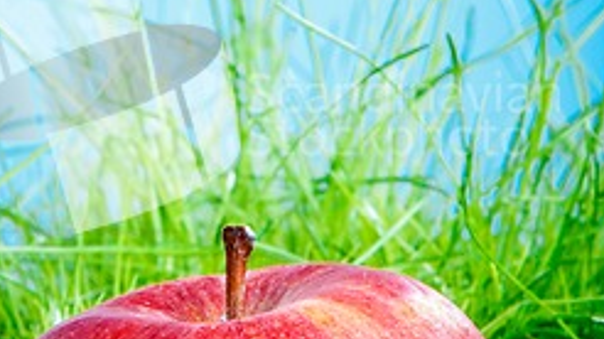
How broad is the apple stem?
roughly 0.3 cm
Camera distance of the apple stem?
roughly 37.6 cm
